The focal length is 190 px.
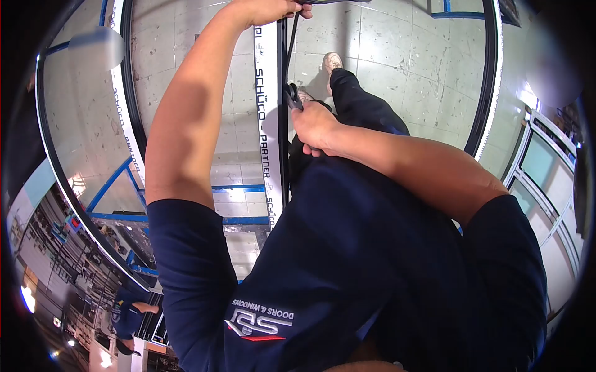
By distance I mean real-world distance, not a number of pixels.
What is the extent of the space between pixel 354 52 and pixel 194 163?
4.087 feet

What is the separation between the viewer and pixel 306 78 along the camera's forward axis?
1066mm

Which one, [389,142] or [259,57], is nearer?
[389,142]

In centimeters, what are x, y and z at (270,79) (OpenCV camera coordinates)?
(-5.4, -22.2, 33.6)

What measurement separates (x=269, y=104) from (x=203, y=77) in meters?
0.212

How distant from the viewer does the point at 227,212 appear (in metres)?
1.750

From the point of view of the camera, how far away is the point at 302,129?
0.299 metres

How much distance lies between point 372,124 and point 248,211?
1529 millimetres

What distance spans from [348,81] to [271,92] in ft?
2.304

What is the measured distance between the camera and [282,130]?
42.0 cm

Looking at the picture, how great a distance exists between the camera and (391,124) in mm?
450

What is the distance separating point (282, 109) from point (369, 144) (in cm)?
22.3

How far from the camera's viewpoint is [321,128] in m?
0.280

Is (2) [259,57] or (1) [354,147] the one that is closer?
(1) [354,147]

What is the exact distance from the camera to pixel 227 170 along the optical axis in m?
1.474

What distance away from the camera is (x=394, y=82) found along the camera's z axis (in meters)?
1.093

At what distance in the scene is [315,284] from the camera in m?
0.163

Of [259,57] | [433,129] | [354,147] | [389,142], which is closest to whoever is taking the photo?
[389,142]

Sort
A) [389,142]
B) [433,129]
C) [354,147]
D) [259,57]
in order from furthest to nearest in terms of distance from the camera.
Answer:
[433,129] → [259,57] → [354,147] → [389,142]

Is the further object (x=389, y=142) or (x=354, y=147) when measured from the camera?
(x=354, y=147)

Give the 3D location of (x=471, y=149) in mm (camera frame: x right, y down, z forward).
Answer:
(666, -153, 483)

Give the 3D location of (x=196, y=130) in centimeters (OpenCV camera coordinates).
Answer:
(-11.2, -6.7, 18.6)

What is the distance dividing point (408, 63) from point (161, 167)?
1.540m
